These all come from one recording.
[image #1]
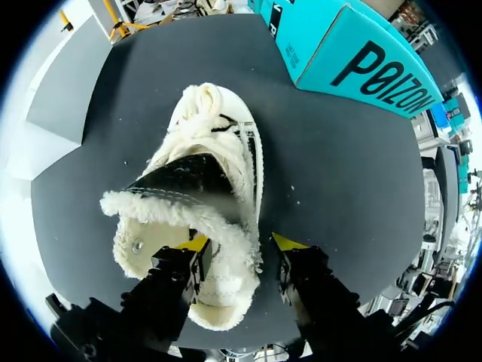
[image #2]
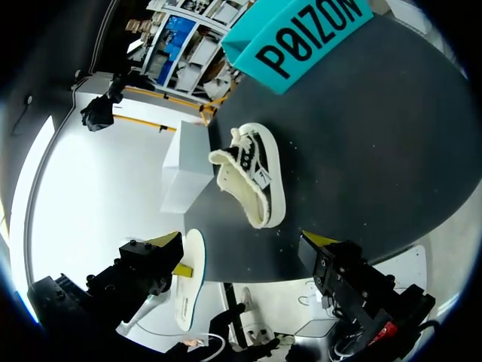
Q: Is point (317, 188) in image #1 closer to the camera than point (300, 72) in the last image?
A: yes
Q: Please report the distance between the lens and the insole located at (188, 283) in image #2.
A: 25.8cm
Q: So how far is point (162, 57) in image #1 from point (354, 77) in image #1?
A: 31.1cm
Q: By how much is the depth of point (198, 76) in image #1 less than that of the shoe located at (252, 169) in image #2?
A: 11.6cm
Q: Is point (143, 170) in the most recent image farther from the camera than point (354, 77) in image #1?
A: yes
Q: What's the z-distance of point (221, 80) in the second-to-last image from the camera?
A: 19.2cm
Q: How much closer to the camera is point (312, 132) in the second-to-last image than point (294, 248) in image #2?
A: 8.5cm
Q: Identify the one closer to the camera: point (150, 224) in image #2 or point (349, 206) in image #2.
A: point (349, 206) in image #2
